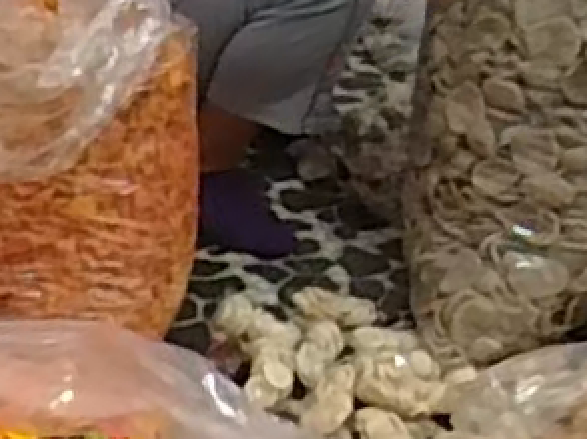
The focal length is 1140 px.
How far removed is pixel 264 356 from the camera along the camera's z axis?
1280mm

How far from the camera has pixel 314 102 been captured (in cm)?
141.1

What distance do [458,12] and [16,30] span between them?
1.763 ft

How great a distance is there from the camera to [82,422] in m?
0.696

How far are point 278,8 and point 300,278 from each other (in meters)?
0.352

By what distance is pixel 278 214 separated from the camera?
1613mm

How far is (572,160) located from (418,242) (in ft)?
0.743

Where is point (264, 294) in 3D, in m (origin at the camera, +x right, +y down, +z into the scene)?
(-0.036, 0.093, 1.425)

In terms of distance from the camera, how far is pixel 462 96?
1.300m

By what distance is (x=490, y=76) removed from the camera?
1265 millimetres

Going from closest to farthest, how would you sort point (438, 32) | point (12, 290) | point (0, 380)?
point (0, 380) < point (12, 290) < point (438, 32)

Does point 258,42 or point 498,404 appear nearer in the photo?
point 498,404

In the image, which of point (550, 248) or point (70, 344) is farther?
point (550, 248)

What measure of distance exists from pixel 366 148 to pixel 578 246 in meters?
0.475

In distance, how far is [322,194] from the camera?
167.2cm

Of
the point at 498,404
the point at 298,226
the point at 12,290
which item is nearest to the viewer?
the point at 12,290

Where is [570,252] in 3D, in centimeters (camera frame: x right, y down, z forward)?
(31.3, 3.7, 129.0)

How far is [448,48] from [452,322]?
0.316m

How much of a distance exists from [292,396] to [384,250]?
356 mm

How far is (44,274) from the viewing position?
1.070 metres

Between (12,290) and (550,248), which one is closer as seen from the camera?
(12,290)

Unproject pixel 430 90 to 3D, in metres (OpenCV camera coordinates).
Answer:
(0.163, -0.153, 1.352)

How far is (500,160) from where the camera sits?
127.4cm
